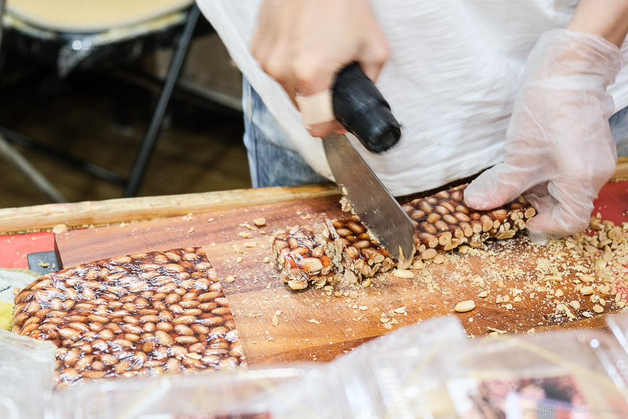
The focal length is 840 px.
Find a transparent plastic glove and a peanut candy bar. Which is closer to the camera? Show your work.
Transparent plastic glove: pixel (557, 135), depth ≈ 76.7 cm
Peanut candy bar: pixel (131, 317), depth ≈ 67.9 cm
Depths: 67.9 < 76.7
Answer: peanut candy bar
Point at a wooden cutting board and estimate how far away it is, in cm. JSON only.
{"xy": [360, 305], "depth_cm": 74.1}
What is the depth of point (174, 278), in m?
0.72
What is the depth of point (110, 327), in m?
0.67
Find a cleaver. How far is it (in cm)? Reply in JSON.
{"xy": [357, 172], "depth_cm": 77.0}
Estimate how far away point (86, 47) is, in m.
1.04
